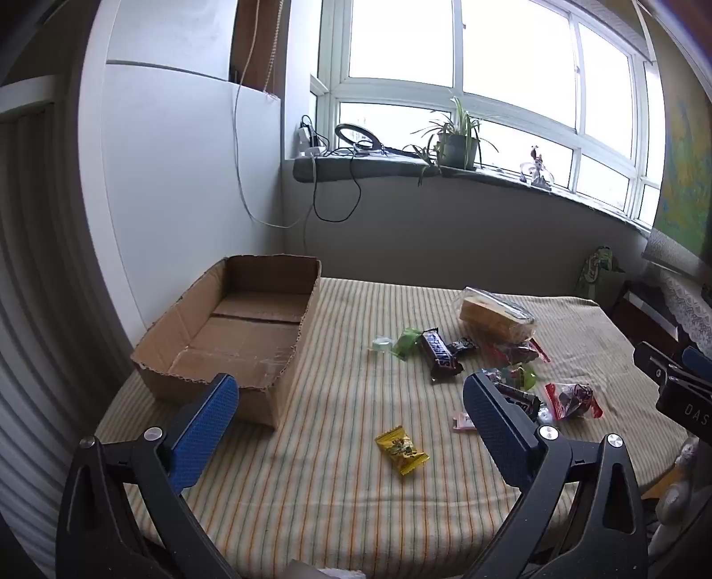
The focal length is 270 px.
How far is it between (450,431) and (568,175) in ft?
6.338

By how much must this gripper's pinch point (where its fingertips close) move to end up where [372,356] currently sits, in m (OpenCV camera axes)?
(0.027, 0.039, 0.199)

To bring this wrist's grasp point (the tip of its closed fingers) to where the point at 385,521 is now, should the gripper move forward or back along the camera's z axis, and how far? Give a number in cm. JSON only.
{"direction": "forward", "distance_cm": 2.6}

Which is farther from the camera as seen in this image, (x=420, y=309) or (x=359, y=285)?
(x=359, y=285)

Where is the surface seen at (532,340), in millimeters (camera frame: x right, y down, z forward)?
(259, 63, 325)

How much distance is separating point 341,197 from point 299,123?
35.0 cm

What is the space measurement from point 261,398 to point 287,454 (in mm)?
59

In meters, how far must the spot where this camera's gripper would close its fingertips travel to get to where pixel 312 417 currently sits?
0.147

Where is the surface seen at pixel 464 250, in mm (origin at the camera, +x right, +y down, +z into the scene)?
(362, -146, 813)

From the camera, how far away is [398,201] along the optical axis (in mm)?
773

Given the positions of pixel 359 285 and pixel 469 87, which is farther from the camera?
pixel 469 87

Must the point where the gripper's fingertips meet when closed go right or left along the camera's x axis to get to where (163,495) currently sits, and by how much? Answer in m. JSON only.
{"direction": "left", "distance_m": 0.043}

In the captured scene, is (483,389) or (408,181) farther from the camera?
(408,181)

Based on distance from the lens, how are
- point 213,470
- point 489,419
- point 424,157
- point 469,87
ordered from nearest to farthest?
point 489,419
point 213,470
point 424,157
point 469,87

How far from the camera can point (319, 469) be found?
197 mm

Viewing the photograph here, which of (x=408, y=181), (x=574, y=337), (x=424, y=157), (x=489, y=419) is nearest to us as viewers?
(x=489, y=419)

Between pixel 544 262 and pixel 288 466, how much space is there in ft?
3.248

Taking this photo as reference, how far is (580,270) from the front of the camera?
2.560 ft

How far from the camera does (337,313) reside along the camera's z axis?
0.401 metres

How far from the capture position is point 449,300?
44.4 cm

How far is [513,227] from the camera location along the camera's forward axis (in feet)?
2.483

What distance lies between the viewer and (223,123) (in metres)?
0.414

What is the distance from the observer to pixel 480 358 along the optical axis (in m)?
0.324

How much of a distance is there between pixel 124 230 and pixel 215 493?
0.309 meters

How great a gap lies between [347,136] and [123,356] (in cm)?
143.4

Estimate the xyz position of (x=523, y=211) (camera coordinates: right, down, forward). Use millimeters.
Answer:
(558, -272, 728)

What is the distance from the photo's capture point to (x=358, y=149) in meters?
1.255
